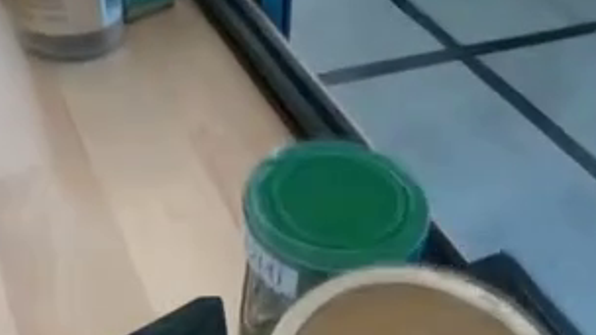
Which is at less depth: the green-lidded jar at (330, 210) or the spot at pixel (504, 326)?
The spot at pixel (504, 326).

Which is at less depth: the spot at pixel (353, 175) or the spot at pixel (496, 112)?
The spot at pixel (353, 175).

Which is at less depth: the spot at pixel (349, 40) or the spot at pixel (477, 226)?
The spot at pixel (477, 226).

